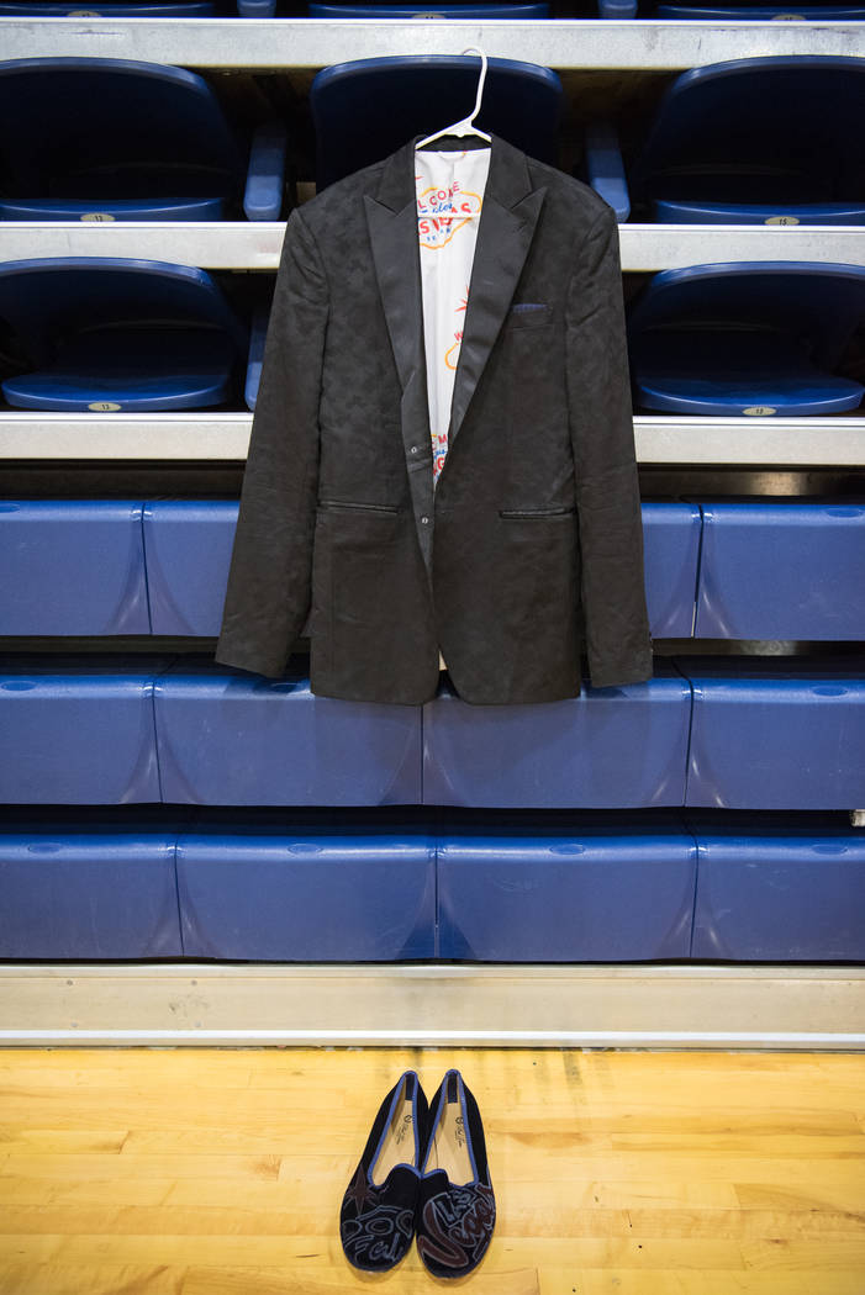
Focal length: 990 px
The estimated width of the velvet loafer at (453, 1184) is 0.09 metres.
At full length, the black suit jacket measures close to 0.72 metres.
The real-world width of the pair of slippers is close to 0.18 metres.
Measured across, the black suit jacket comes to 0.49 metres.
